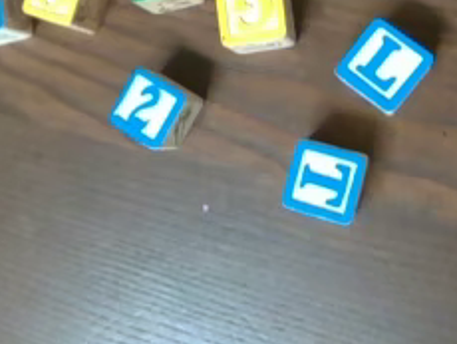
With x increasing to the right across the image, is the x-coordinate of the blue-lettered cube seen at (384, 68) greater than that of the yellow cube seen at (255, 8)?
A: yes B: no
A
If a box is put right beside the blue-lettered cube seen at (384, 68) on its right-hand side in the picture, is it horizontally closer to the yellow cube seen at (255, 8) than the blue-lettered cube seen at (384, 68) is?
A: no B: yes
A
